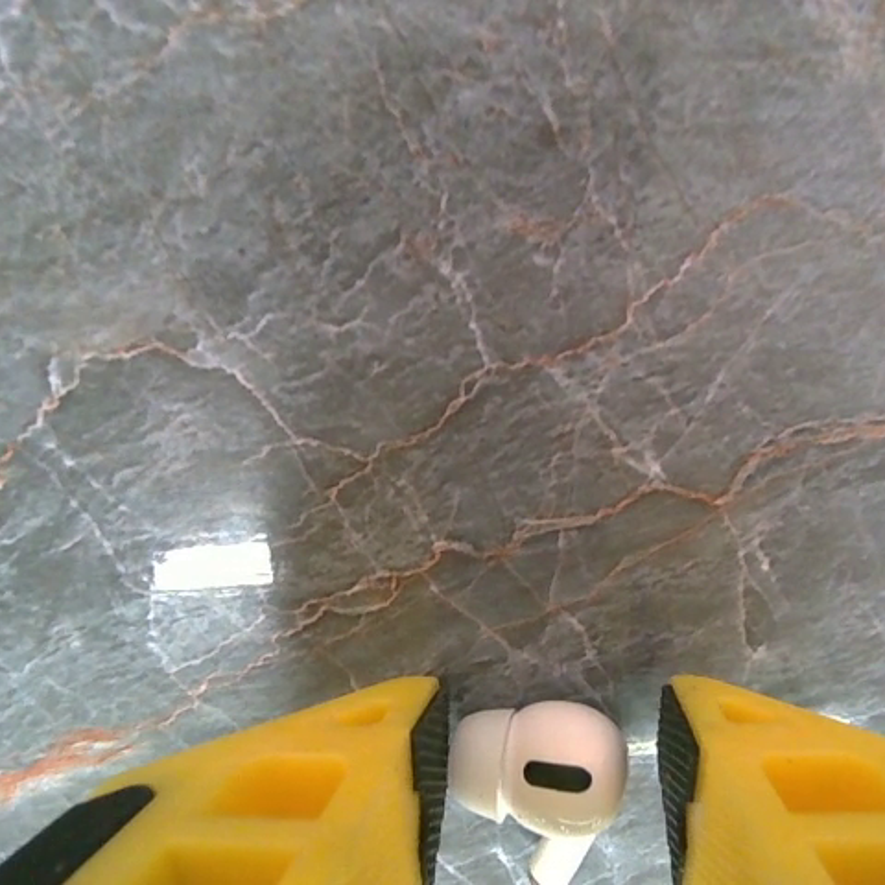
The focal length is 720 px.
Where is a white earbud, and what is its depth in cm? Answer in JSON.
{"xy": [542, 764], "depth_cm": 8.5}
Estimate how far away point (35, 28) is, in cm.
6.3
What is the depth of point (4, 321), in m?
0.072
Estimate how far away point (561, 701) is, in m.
0.091
